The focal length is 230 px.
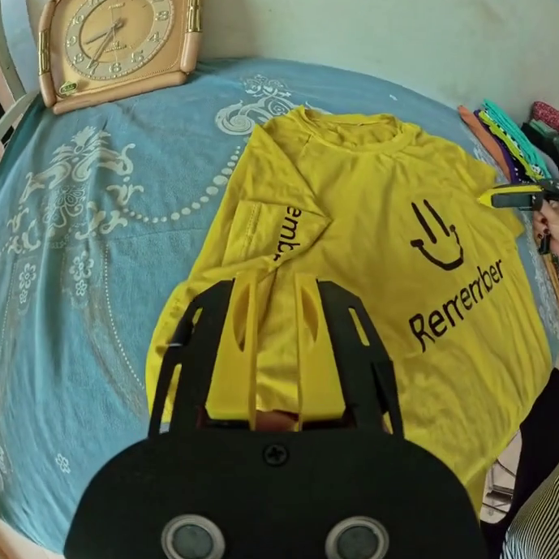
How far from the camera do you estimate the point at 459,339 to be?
1.045ft

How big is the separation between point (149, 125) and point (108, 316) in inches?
15.47

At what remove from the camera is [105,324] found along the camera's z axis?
9.56 inches

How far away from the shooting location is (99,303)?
0.819 ft

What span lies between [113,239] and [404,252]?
46.0cm

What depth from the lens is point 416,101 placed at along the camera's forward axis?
62.4 cm

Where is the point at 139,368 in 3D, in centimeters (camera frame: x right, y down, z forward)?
(-16.9, 10.8, 23.4)

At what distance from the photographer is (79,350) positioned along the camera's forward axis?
22.2 cm

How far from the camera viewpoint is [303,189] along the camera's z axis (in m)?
0.349

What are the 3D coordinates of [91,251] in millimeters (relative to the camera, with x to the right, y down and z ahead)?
(-278, -43, 268)

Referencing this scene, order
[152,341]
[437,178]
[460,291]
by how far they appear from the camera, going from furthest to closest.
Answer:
[437,178] > [460,291] > [152,341]

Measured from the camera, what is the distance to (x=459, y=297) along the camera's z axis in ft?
1.140

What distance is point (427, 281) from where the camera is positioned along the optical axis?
343mm

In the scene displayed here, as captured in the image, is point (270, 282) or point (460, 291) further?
point (460, 291)

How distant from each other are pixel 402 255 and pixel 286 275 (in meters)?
0.204

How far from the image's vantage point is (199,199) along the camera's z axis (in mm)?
326

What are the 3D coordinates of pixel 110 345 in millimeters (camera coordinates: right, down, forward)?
(-214, 83, 235)

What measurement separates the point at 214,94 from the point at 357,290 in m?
0.541

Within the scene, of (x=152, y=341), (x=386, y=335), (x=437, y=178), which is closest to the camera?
(x=152, y=341)

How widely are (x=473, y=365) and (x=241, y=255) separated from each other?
17.35 inches

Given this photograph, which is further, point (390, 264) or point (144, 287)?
point (390, 264)

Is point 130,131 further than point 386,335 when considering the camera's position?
Yes

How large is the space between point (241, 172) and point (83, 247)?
0.274m
